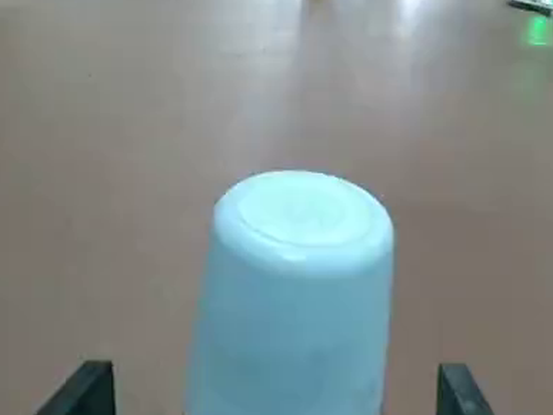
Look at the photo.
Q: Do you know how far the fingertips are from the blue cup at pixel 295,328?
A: 14mm
